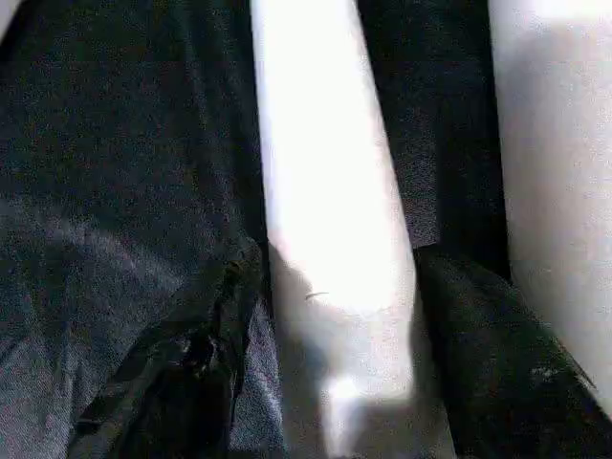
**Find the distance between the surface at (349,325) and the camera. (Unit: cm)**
9.2 cm

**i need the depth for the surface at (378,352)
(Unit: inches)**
3.5 in

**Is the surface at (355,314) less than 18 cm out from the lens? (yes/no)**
yes

